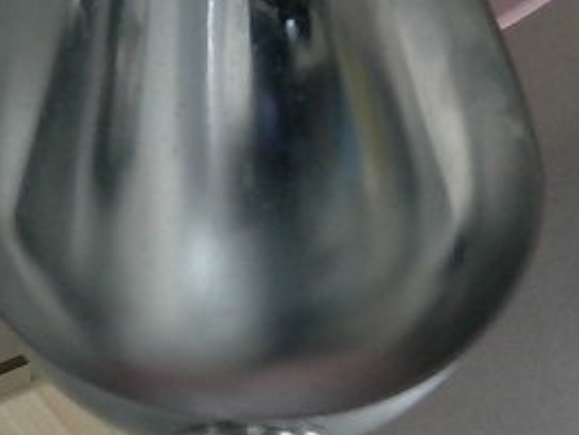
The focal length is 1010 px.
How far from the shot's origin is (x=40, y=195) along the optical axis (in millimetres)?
114

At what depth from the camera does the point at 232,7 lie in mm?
117

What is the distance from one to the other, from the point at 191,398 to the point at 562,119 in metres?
0.311

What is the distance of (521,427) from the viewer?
480 millimetres

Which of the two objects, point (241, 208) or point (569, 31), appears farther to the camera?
point (569, 31)

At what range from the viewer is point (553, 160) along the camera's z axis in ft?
1.321

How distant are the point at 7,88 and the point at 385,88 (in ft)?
0.146

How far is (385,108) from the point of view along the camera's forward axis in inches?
4.59

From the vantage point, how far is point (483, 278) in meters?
0.118

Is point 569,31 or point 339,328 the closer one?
point 339,328

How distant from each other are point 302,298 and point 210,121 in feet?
0.071

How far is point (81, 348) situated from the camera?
11.1cm

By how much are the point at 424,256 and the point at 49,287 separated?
0.042 meters

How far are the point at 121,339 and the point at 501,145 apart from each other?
0.050 meters

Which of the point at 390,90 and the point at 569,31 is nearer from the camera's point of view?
the point at 390,90

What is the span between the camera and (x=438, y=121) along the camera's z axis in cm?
12.0

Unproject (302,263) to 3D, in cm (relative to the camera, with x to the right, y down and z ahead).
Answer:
(0.1, 0.5, 10.8)

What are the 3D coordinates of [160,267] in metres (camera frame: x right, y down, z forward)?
(-0.014, 0.005, 0.107)

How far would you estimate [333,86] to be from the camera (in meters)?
0.115

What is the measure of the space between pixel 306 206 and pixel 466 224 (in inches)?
0.77

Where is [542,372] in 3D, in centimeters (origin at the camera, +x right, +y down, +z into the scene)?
(11.3, 7.0, 46.3)
